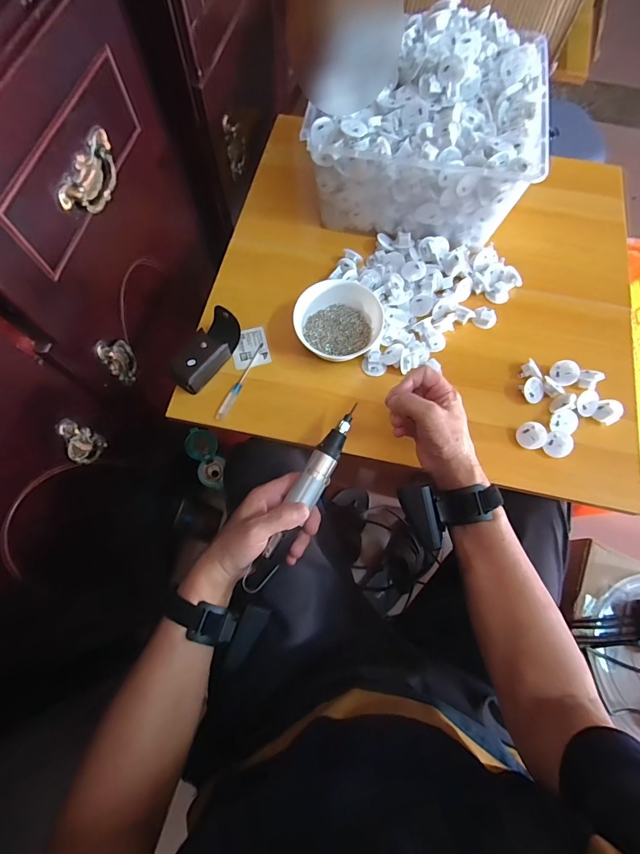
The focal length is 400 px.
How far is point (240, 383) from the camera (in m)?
0.528
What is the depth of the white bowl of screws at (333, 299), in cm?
54.4
